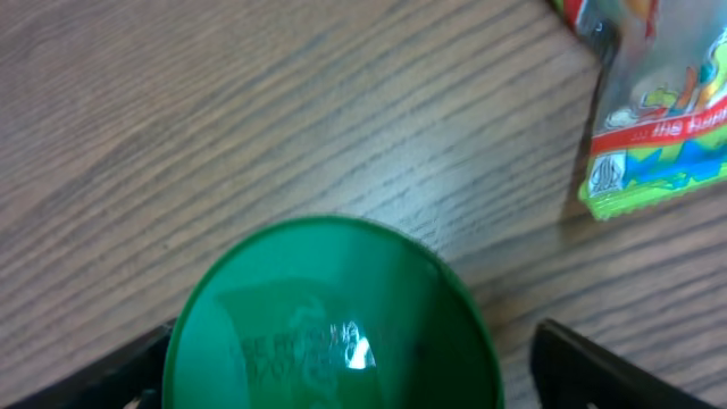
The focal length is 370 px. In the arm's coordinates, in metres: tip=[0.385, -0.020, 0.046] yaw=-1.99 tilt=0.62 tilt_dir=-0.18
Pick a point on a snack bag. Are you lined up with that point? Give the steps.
Snack bag: at (657, 39)
Spot straight below the gripper: (359, 338)
Offset right in the picture ≈ 0.085 m
Offset up in the picture ≈ 0.084 m
Picture right, in the arm's axes = (cos(yaw), sin(yaw)) = (cos(-1.99), sin(-1.99)) = (-0.407, -0.913)
Picture up, in the arm's axes = (-sin(yaw), cos(yaw)) = (0.913, -0.407)
Move = offset right * picture right + offset up * picture up = 0.085 * (-0.407, -0.913) + 0.084 * (0.913, -0.407) = (0.042, -0.112) m
New position = tip + move = (0.385, -0.020) + (0.042, -0.112) = (0.427, -0.132) m
Length of the move = sqrt(0.042^2 + (-0.112)^2) = 0.120 m
Lined up (within 0.02 m)? 0.120 >= 0.02, so no
